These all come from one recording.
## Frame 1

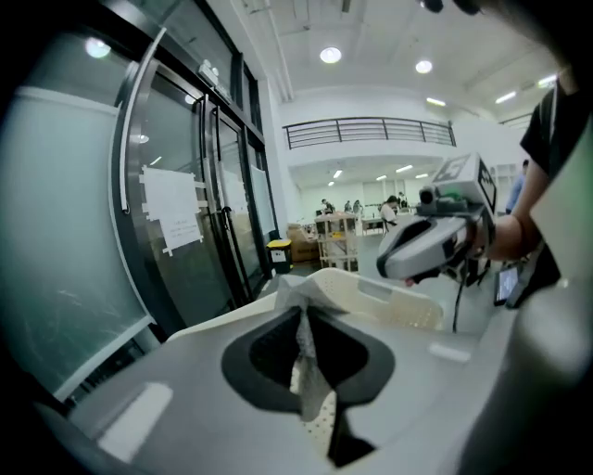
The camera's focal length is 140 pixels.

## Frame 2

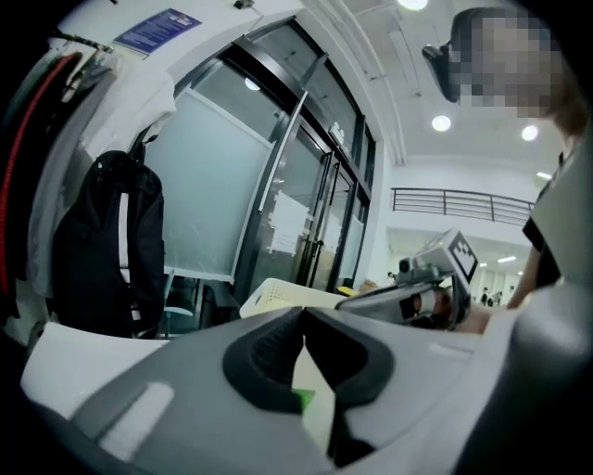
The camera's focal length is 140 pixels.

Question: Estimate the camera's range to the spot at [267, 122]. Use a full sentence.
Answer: Looking through the camera, the spot at [267, 122] is about 3.6 ft away.

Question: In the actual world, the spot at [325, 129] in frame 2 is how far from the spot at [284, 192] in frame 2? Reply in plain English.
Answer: Straight-line distance, the spot at [325, 129] in frame 2 to the spot at [284, 192] in frame 2: 3.7 ft.

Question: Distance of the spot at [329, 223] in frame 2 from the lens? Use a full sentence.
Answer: Looking through the camera, the spot at [329, 223] in frame 2 is about 6.5 ft away.

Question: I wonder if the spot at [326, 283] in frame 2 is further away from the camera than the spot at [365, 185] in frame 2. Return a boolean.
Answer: False

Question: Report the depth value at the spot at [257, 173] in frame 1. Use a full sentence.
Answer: The spot at [257, 173] in frame 1 is at a depth of 7.7 ft.

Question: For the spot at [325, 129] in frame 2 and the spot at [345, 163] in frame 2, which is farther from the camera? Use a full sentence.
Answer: Between the spot at [345, 163] in frame 2 and the spot at [325, 129] in frame 2, the one that lies farther from the camera is the spot at [345, 163] in frame 2.

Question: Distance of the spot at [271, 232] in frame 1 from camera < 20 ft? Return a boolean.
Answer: True

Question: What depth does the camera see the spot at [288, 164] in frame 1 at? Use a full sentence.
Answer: The z-distance from the camera to the spot at [288, 164] in frame 1 is 11.9 ft.

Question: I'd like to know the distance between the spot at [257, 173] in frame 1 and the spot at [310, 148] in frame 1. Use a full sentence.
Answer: The straight-line distance between the spot at [257, 173] in frame 1 and the spot at [310, 148] in frame 1 is 6.7 ft.

